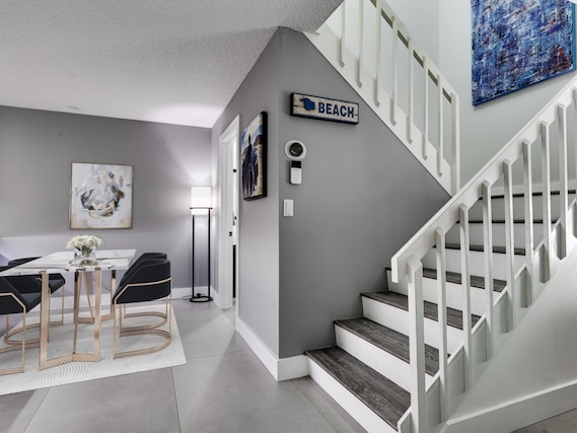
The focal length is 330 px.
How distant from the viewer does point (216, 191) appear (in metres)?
4.58

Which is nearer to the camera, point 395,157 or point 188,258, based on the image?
point 395,157

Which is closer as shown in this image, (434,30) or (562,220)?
(562,220)

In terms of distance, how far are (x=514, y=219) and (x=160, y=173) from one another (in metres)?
4.21

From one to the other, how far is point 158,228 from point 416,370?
4.09m

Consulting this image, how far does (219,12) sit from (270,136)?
913mm

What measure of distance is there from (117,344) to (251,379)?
4.68ft

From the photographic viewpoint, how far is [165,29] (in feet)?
8.11

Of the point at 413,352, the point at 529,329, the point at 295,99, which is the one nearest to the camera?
the point at 413,352

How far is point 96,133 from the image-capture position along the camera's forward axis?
441cm

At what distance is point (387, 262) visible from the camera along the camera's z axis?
2763 millimetres

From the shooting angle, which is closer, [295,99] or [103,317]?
[295,99]

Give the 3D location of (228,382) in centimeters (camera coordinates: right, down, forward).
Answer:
(-42, 117, 230)

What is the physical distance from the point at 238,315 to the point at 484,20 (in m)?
4.12

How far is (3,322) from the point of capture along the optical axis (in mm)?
3457

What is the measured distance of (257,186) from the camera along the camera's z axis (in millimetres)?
2748

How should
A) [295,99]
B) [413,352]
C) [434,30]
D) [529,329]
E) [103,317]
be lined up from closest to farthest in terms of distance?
[413,352], [529,329], [295,99], [103,317], [434,30]

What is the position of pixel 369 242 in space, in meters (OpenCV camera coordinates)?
(0.65, 0.21, 2.68)

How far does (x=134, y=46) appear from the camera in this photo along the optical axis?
8.79 ft

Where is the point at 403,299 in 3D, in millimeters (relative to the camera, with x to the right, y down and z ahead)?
(833, 608, 2449)

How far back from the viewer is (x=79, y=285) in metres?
3.03

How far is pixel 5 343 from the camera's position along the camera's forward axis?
2881 millimetres

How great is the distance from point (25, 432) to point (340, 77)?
304 cm
